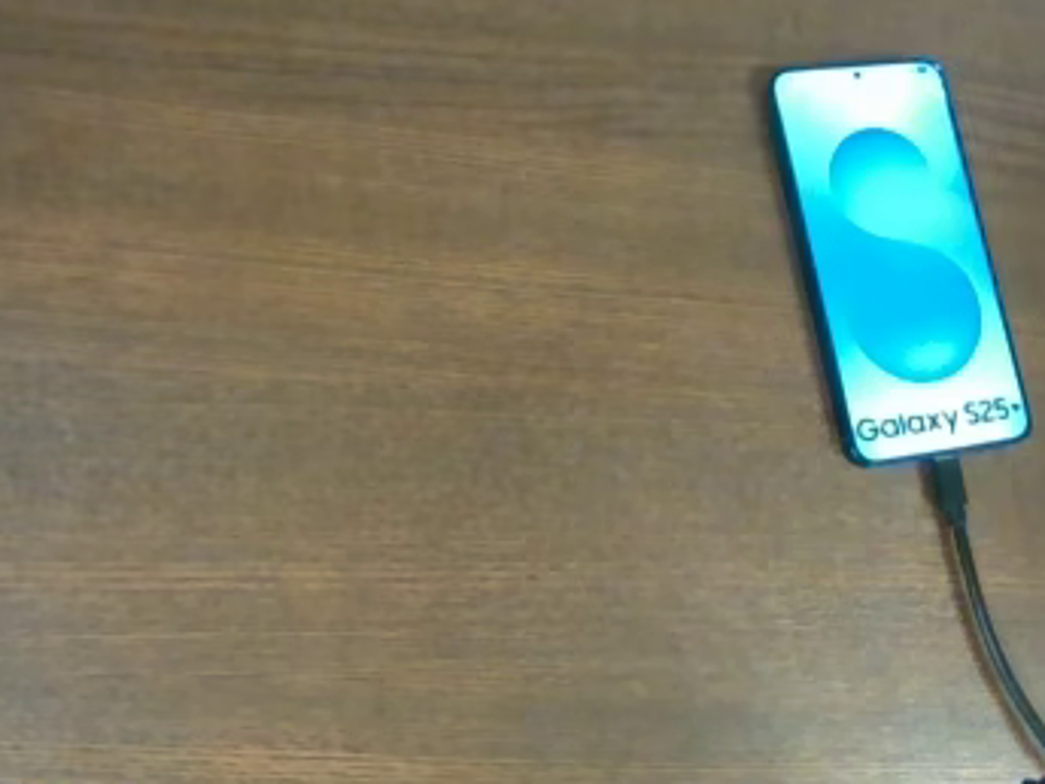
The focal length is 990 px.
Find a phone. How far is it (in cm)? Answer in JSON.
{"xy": [928, 390], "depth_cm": 36.8}
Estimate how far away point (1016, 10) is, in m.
0.415
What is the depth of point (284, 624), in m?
0.316
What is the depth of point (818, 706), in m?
0.346
